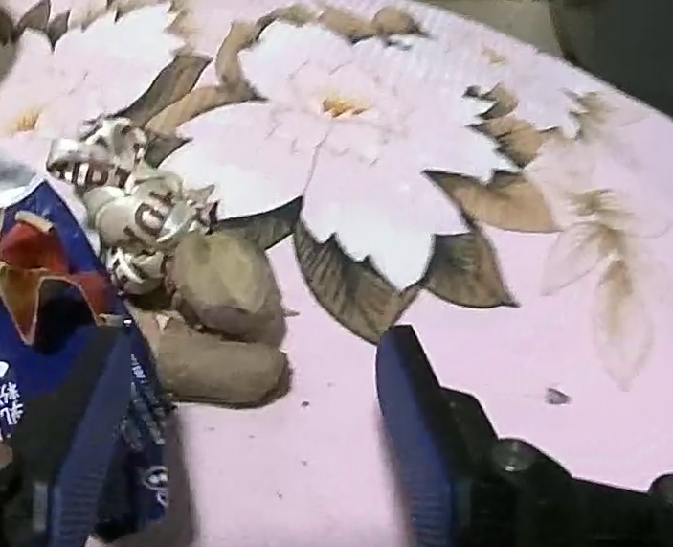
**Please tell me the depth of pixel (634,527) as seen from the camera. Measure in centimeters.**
7.5 centimeters

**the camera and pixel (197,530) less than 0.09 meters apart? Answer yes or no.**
no

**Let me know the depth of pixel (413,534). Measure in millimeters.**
125 millimeters

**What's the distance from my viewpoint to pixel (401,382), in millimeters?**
108 millimeters

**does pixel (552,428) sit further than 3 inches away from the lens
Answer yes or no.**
yes

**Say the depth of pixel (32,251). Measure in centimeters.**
13.5 centimeters

